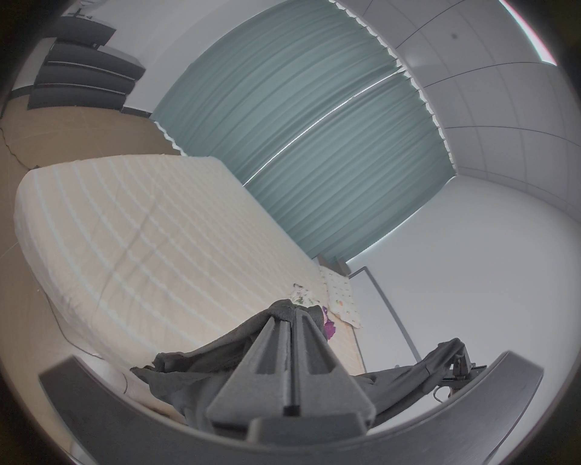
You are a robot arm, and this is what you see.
camera depth of the point at 351,103 = 1.3 m
the point at 342,254 distance from lens = 2.2 m
measured distance the point at 335,113 to the point at 239,112 = 1.0 m
3D dist the point at 395,188 to the point at 401,144 = 0.6 m
viewer distance to the point at 246,272 = 0.7 m
the point at 239,112 range from camera = 1.4 m
the point at 401,144 distance to camera = 1.5 m
